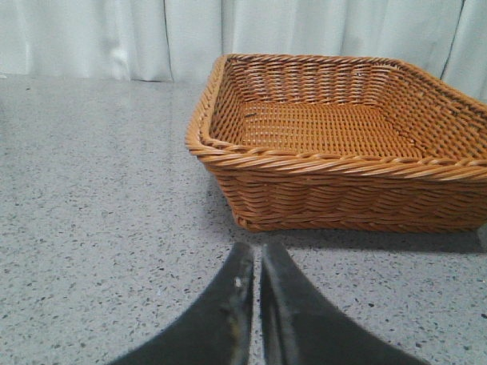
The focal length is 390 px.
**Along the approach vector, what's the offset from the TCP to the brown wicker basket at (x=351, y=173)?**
Roughly 10.3 cm

